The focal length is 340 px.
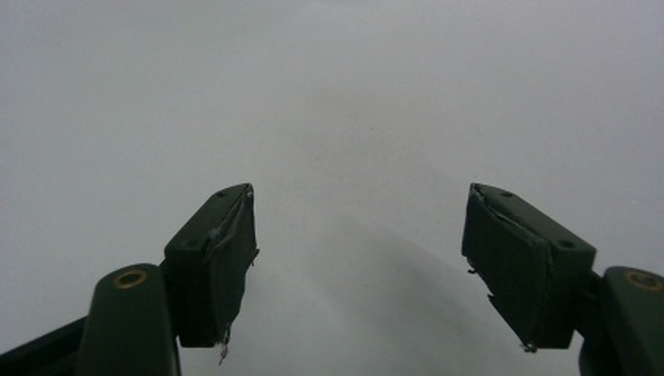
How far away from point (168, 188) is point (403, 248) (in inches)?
4.06

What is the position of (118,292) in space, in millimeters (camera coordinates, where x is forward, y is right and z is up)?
(62, -39, -19)

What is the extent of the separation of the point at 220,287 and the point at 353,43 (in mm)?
160

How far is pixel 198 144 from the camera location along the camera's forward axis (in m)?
0.16

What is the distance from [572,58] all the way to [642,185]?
7.7cm

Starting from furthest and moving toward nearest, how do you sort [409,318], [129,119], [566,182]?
[129,119] > [566,182] > [409,318]

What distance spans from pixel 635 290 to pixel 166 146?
16.9 cm

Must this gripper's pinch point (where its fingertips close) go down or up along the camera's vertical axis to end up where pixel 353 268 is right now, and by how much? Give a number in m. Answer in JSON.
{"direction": "down", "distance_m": 0.024}

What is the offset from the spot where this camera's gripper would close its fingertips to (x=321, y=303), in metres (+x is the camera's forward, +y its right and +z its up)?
(0.010, -0.012, -0.035)

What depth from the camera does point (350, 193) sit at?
5.65 inches

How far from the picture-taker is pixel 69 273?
0.431 feet

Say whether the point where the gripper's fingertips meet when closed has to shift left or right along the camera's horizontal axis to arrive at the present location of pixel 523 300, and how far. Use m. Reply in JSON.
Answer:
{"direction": "right", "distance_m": 0.033}

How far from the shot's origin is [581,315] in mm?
66

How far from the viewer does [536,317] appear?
69 millimetres

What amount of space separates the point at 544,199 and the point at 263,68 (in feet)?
0.49

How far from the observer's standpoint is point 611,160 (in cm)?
14.7

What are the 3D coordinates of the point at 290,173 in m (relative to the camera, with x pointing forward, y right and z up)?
(0.150, -0.018, 0.006)

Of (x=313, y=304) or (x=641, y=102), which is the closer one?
(x=313, y=304)

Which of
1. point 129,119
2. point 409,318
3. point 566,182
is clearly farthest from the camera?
point 129,119

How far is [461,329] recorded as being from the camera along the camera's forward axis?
0.12 m

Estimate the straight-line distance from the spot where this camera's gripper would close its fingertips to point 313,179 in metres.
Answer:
0.04

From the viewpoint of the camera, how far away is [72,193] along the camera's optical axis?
14.9 centimetres

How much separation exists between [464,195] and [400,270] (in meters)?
0.04

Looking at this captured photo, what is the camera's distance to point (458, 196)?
14.1 cm

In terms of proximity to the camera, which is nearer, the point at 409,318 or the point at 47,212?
the point at 409,318

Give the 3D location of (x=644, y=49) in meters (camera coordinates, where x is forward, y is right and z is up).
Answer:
(0.180, 0.166, 0.073)

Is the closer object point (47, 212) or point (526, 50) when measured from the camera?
point (47, 212)
